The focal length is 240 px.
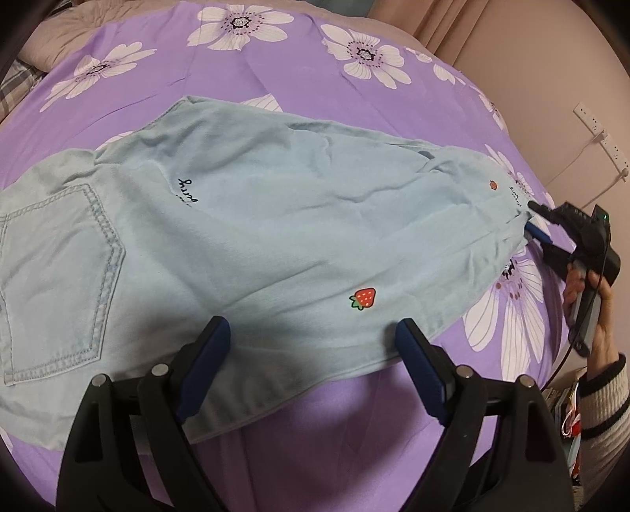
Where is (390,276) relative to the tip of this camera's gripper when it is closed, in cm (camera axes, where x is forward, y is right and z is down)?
(0.5, 4.3, -2.4)

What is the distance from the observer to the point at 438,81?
44.6 cm

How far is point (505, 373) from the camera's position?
0.13m

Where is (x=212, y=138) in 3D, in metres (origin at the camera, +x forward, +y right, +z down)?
(0.123, -0.062, -0.071)

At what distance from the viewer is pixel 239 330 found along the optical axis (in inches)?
4.03

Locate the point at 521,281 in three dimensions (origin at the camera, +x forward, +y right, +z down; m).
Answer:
(0.194, 0.226, 0.027)

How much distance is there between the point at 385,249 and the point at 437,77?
2.059ft

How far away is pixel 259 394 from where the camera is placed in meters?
0.09

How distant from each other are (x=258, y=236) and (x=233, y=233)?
1.3 cm

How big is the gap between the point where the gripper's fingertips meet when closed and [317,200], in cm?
7.2

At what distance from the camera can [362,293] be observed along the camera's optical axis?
0.13m

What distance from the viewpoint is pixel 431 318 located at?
12.9cm

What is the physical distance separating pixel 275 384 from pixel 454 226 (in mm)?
168

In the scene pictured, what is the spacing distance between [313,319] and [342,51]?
1.675 ft

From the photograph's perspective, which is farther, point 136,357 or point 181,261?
point 181,261

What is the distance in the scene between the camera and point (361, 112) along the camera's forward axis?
256mm

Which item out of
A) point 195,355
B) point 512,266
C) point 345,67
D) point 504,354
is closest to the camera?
point 195,355

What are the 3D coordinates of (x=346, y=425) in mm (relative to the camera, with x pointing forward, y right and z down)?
(95, 14, 80)

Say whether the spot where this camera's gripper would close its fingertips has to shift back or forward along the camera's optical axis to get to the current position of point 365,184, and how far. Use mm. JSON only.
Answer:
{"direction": "forward", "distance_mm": 36}

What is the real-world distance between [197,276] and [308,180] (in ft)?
0.29

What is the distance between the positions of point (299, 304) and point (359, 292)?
3.4 centimetres

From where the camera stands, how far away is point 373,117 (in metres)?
0.26

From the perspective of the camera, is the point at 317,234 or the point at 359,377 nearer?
the point at 359,377

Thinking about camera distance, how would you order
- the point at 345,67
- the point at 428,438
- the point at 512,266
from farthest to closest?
1. the point at 345,67
2. the point at 512,266
3. the point at 428,438

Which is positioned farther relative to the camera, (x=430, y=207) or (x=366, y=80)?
(x=366, y=80)

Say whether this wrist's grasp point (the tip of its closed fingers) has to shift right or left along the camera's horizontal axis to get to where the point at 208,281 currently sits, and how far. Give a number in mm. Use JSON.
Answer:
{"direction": "left", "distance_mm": 51}

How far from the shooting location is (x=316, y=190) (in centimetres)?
14.9
